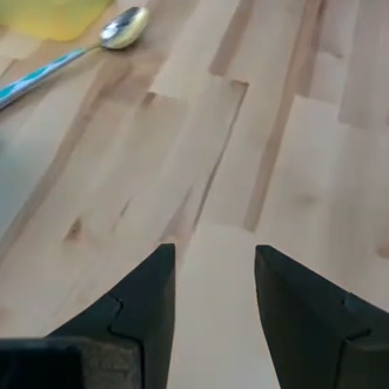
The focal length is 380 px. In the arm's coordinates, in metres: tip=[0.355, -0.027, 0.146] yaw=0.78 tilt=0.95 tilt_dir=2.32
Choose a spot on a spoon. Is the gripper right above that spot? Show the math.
Spoon: at (62, 61)
Spot straight below the gripper: (188, 363)
Error right in the picture ≈ -0.121 m
Error up in the picture ≈ 0.265 m
Picture right, in the arm's axes = (cos(yaw), sin(yaw)) = (cos(0.78), sin(0.78)) = (0.711, 0.703)
Picture up, in the arm's axes = (-sin(yaw), cos(yaw)) = (-0.703, 0.711)
Move = error right × picture right + error up × picture up = -0.121 × (0.711, 0.703) + 0.265 × (-0.703, 0.711) = (-0.272, 0.103) m
Goal = tip + move = (0.355, -0.027) + (-0.272, 0.103) = (0.083, 0.076) m
Length of the move = √((-0.272)² + 0.103²) = 0.291 m
Lined up (within 0.02 m)? 0.291 ≥ 0.02, so no
